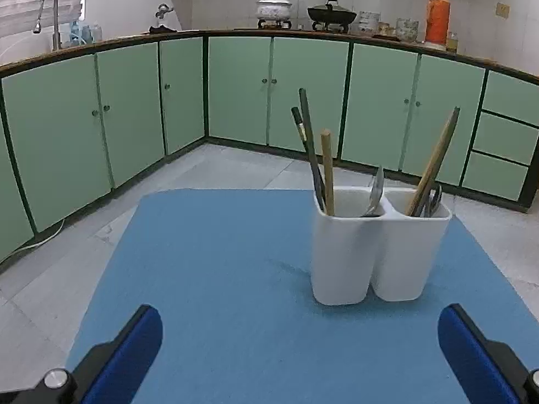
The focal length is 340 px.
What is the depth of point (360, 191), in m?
0.40
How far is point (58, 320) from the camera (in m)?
0.90
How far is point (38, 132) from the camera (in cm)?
105.0
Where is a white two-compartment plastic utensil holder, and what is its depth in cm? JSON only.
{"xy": [346, 243], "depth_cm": 35.0}
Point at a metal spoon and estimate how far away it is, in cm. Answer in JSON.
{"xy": [376, 194], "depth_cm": 36.5}
